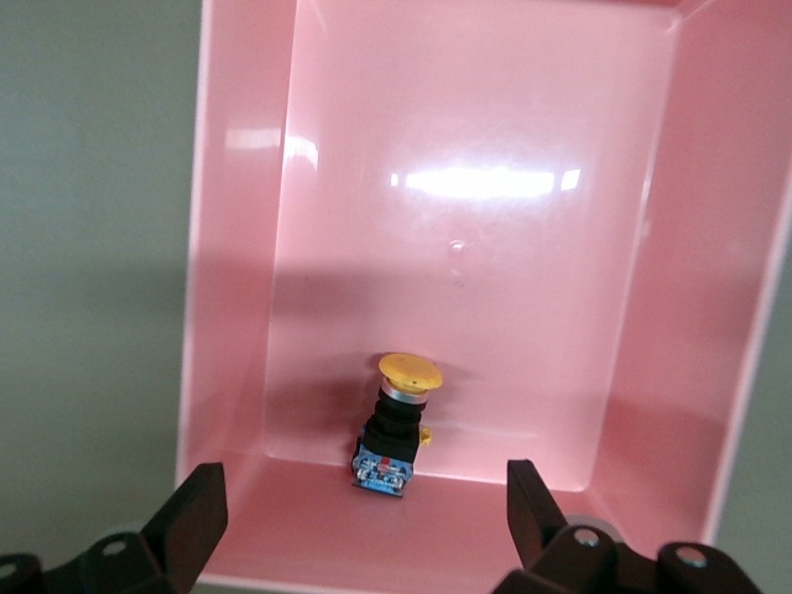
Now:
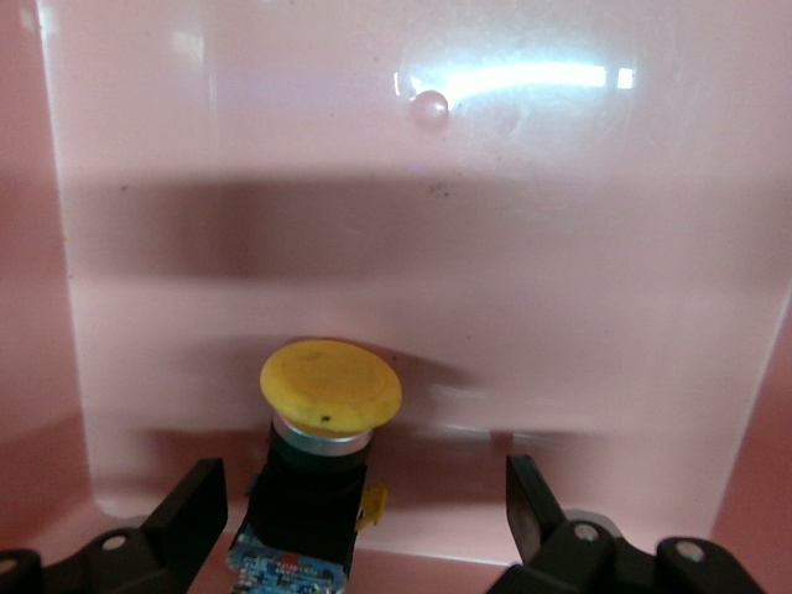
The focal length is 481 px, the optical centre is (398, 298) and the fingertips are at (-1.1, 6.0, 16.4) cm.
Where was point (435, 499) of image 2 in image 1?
[452, 442]
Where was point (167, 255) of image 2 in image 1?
[324, 309]
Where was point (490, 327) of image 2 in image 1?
[482, 348]
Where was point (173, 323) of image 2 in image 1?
[322, 344]
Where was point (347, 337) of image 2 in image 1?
[413, 353]
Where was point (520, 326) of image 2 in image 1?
[496, 347]
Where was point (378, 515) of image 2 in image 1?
[427, 441]
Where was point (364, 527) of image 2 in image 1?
[421, 447]
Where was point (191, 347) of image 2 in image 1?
[329, 358]
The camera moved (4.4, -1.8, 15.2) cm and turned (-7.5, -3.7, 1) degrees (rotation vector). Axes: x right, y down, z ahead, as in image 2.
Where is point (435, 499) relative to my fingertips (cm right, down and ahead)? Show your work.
In image 1: (452, 442)
Lens distortion: small
Without the rotation = (452, 442) rotated by (7.5, 3.7, -1) degrees = (484, 375)
Disparity in y = 375 - 499 = -124 px
Pixels from centre = 375 - 298 = 77 px
Depth = (focal length * move down - pixels from centre * move ahead) / disparity = (481 * (-1.8) - 77 * 15.2) / (-124) = (-865.8 - 1170.4) / (-124) = -2036.2 / (-124) = 16.4 cm
Right of the camera = (x - centre x) * depth / focal length = (435 - 398) * 16.4 / 481 = 1.3 cm
Down from the camera = (y - centre y) * depth / focal length = (499 - 298) * 16.4 / 481 = 6.9 cm
Offset = (right, down, depth) - fingertips = (1.3, 6.9, 16.4) - (-1.1, 6.0, 16.4) = (2.4, 0.9, 0.0) cm
Is that point where the fingertips would close? maybe
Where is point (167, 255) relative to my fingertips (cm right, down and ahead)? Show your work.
In image 1: (324, 309)
Lens distortion: small
Without the rotation = (324, 309) rotated by (7.5, 3.7, -1) degrees = (355, 247)
Disparity in x = 355 - 167 = 188 px
Pixels from centre = 355 - 398 = -43 px
Depth = (focal length * move right - pixels from centre * move ahead) / disparity = (481 * 4.4 - (-43) * 15.2) / 188 = (2116.4 - (-653.6)) / 188 = 2770 / 188 = 14.7 cm
Right of the camera = (x - centre x) * depth / focal length = (167 - 398) * 14.7 / 481 = -7.1 cm
Down from the camera = (y - centre y) * depth / focal length = (255 - 298) * 14.7 / 481 = -1.3 cm
Offset = (right, down, depth) - fingertips = (-7.1, -1.3, 14.7) - (-1.1, 6.0, 16.4) = (-6.0, -7.3, -1.7) cm
Is that point where the fingertips would close? no
